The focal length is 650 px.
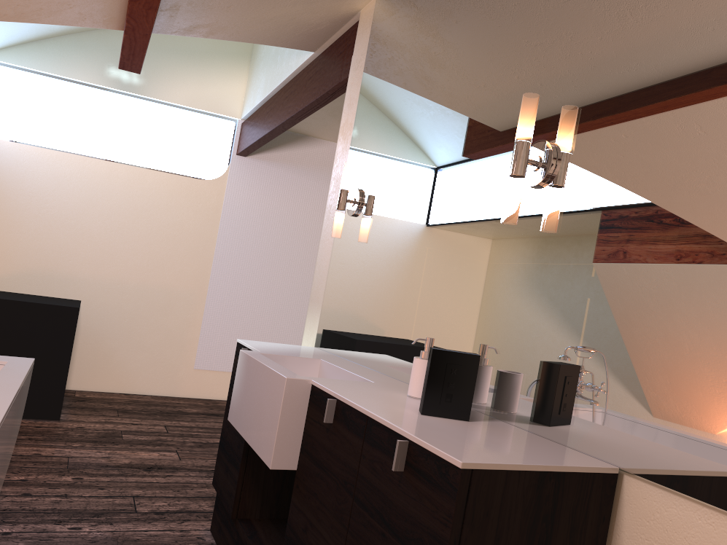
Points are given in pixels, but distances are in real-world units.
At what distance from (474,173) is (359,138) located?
1078mm

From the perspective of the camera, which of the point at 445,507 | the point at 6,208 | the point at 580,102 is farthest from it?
the point at 6,208

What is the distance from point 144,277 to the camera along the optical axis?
552 cm

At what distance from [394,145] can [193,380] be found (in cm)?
385

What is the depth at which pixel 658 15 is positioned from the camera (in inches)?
55.5

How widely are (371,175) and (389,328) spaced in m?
0.73

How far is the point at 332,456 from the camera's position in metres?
1.65

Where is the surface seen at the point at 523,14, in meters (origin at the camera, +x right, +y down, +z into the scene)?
(0.46, -0.75, 1.90)

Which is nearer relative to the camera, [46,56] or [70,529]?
[70,529]

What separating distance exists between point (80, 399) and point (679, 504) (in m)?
4.79

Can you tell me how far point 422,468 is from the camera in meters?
1.24

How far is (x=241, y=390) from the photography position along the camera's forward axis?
229 cm

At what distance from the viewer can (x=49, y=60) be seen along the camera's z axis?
5253 millimetres

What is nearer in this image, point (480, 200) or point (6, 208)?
point (480, 200)

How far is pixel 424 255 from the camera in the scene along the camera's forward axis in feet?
7.07

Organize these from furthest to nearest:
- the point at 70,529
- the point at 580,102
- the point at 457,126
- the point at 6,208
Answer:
1. the point at 6,208
2. the point at 70,529
3. the point at 457,126
4. the point at 580,102

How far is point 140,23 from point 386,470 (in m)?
2.07

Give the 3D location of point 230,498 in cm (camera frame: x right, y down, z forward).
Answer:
(-52, 88, 249)

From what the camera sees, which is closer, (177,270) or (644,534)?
(644,534)

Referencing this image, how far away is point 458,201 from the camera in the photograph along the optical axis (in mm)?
2018

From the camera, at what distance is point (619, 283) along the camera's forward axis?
135 centimetres

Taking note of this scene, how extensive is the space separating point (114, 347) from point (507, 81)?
4.51 metres

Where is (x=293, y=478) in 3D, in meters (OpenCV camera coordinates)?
(-0.28, 0.82, 2.53)
